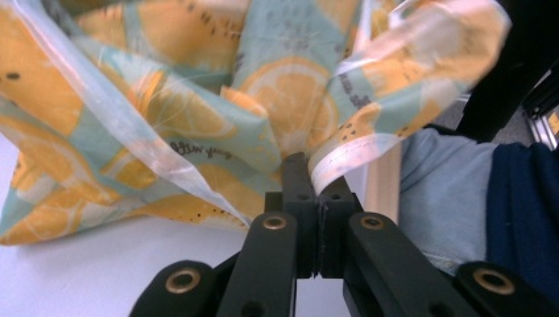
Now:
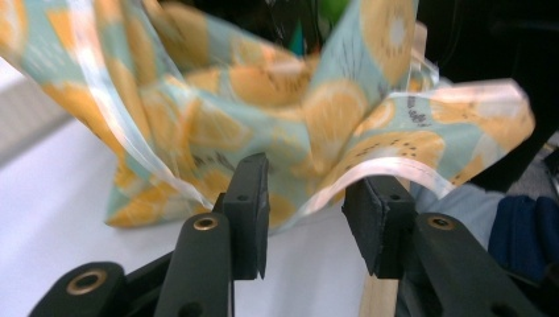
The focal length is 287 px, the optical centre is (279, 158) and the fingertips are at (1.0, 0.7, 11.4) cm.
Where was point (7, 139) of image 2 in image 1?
out of view
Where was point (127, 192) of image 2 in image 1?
[28, 196]
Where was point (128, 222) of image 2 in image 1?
[32, 237]
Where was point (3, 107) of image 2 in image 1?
out of view
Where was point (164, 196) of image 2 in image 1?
[82, 197]
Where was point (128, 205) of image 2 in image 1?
[29, 214]
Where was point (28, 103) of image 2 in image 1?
out of view
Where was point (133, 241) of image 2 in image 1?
[47, 262]
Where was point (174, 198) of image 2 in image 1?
[95, 199]
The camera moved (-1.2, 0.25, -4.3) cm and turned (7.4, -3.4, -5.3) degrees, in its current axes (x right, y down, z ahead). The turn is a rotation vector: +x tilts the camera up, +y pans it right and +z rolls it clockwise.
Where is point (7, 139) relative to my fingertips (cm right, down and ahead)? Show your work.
In image 1: out of view, so can't triangulate
Depth ≈ 19.0 cm
Right of the camera ≈ -18.2 cm
Down from the camera ≈ -1.3 cm
From the fingertips = (right, down, depth) − fingertips = (-18.2, -1.3, 19.0) − (1.0, 0.7, 11.4) = (-19.2, -2.0, 7.6) cm
Would closing now pinch that exact spot? no
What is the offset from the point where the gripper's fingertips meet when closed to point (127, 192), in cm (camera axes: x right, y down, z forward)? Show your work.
In image 1: (28, 196)
Lens distortion: small
With the camera's turn undone = (28, 196) rotated by (-7.4, 3.4, 5.3) degrees = (48, 209)
Shift in x = 48 − 127 = -79 px
Pixels from centre = 48 − 279 = -231 px
Depth = (focal length × move right − pixels from centre × move ahead) / shift = (287 × (-1.2) − (-231) × (-4.3)) / (-79) = (-344.4 − 993.3) / (-79) = -1337.7 / (-79) = 16.9 cm
Right of the camera = (x − centre x) × depth / focal length = (127 − 279) × 16.9 / 287 = -9.0 cm
Down from the camera = (y − centre y) × depth / focal length = (192 − 158) × 16.9 / 287 = 2.0 cm
From the fingertips = (right, down, depth) − fingertips = (-9.0, 2.0, 16.9) − (1.0, 0.7, 11.4) = (-10.0, 1.3, 5.5) cm
Would closing now pinch that exact spot? no
